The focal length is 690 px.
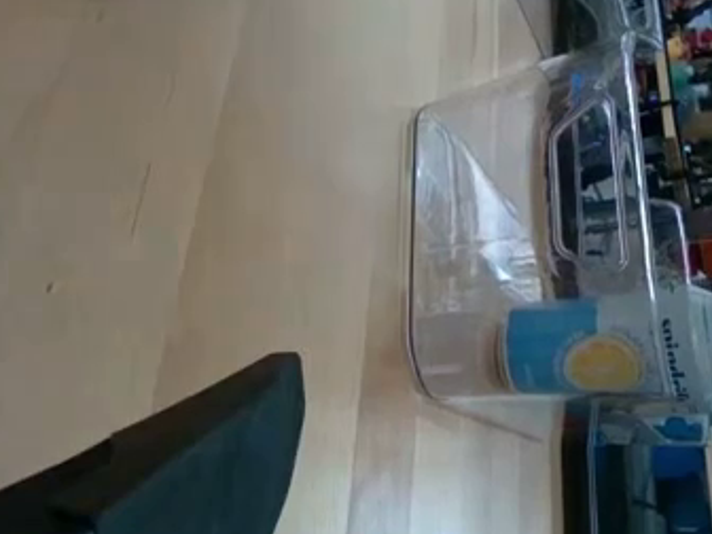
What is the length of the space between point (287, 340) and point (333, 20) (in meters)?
0.135

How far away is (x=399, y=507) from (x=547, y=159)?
16.6 cm

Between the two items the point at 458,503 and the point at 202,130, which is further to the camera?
the point at 458,503

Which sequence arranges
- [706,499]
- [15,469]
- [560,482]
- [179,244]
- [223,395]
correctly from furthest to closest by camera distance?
[706,499]
[560,482]
[179,244]
[15,469]
[223,395]

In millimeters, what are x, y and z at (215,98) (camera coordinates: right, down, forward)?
(-39, -49, 210)

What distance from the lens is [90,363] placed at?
160 mm

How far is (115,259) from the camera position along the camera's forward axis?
170 mm

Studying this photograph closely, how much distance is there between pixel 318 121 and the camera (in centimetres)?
25.7

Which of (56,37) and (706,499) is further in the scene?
(706,499)

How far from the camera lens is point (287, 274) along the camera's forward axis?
22.6 centimetres

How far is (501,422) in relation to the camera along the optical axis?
14.71 inches

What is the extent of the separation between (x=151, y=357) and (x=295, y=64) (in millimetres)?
124

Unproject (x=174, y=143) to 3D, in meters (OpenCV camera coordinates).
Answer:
(-0.046, -0.033, 0.193)

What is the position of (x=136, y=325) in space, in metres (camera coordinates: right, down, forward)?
(-0.050, 0.014, 0.172)

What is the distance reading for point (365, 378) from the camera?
25.7 cm

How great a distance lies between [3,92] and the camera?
0.153m

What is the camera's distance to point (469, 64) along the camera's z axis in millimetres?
426

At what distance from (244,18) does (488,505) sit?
24.9 centimetres

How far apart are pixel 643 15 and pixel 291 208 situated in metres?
0.485

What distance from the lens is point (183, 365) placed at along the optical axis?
183 mm

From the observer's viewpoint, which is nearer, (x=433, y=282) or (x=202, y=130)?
(x=202, y=130)

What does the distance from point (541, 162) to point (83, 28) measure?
205mm

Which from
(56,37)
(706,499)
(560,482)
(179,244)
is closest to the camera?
(56,37)
